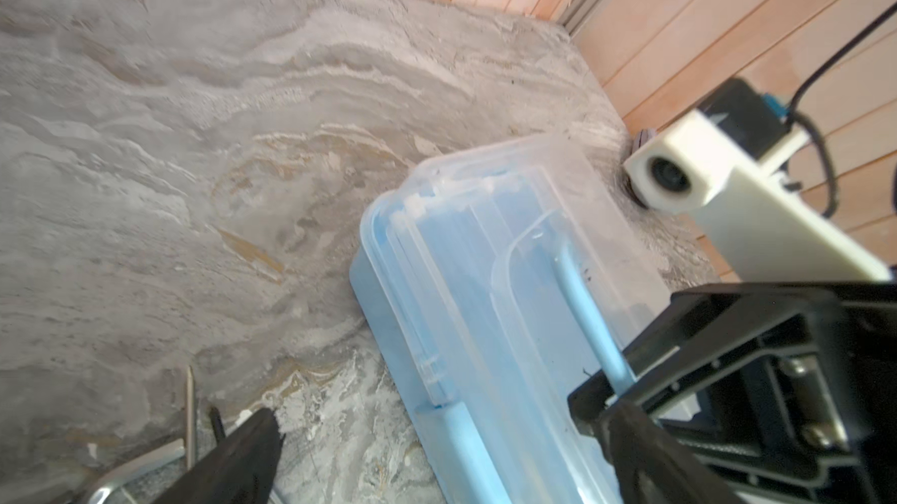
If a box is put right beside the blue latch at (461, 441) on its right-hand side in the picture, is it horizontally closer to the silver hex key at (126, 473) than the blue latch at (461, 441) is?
No
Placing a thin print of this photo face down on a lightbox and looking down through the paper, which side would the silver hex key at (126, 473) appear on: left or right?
Right
